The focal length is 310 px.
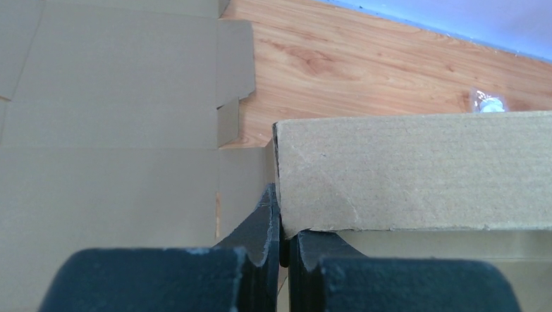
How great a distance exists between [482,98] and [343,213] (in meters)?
0.584

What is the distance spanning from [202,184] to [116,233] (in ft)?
0.371

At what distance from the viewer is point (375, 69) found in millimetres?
536

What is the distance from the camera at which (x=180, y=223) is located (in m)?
0.378

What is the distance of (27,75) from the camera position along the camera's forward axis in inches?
16.23

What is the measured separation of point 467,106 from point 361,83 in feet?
0.693

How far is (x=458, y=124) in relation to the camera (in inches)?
4.17

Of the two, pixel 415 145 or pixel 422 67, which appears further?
pixel 422 67

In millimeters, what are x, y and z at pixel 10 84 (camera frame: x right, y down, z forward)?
(-341, -93, 401)

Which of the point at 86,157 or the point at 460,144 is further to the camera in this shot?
the point at 86,157

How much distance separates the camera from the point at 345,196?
95mm

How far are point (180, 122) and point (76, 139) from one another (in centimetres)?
12.8

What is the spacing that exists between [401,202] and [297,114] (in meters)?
0.387

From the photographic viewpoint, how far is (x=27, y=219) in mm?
351

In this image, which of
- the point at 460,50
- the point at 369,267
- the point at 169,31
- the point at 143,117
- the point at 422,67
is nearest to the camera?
the point at 369,267

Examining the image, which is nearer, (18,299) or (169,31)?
(18,299)

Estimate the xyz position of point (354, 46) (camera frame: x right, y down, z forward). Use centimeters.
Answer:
(14.4, -20.0, 54.9)

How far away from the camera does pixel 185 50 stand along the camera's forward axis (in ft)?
1.552

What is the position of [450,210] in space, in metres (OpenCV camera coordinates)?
(0.052, 0.016, 0.089)

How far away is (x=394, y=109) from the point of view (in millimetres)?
510

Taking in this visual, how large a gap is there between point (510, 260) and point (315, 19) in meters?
0.500

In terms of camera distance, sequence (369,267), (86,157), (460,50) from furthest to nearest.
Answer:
(460,50)
(86,157)
(369,267)

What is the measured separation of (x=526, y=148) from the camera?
9.9 centimetres
